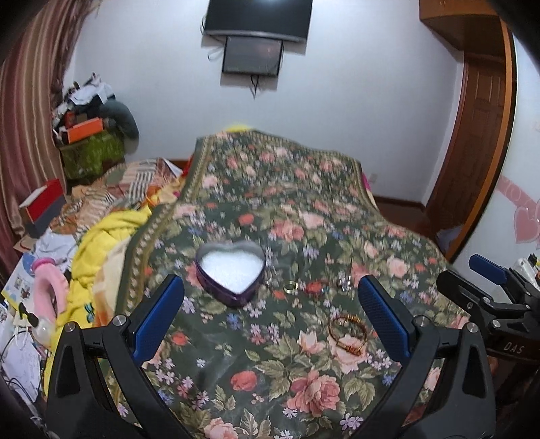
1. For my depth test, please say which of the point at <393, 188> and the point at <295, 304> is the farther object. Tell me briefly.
Farther: the point at <393, 188>
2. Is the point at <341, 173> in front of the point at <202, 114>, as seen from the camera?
Yep.
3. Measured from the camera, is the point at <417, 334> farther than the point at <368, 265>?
Nope.
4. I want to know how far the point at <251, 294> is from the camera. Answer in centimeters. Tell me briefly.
26.2 cm from the camera.
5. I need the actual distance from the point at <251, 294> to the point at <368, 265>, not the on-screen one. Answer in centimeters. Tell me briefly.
Just about 21.7 cm.
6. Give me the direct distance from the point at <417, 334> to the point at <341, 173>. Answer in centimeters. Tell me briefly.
~86.7 cm
